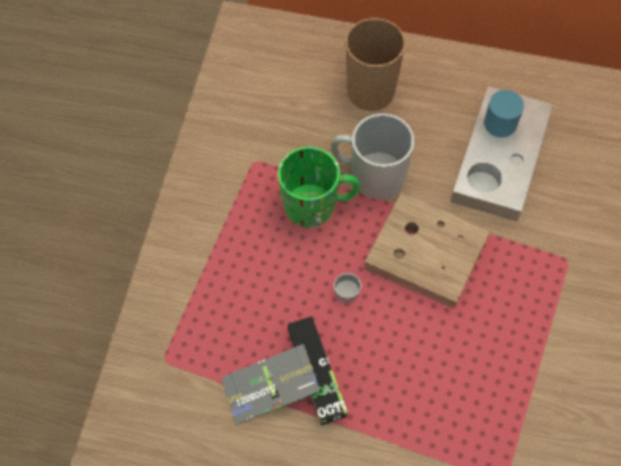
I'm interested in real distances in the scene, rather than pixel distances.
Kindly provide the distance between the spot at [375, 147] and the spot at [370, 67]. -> 0.114 m.
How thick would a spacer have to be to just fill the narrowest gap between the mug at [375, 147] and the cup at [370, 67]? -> 0.064 m.
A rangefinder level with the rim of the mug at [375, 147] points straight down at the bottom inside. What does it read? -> 0.087 m.
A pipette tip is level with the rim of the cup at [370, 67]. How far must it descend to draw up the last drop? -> 0.101 m.
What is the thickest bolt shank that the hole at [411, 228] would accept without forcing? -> 0.019 m.
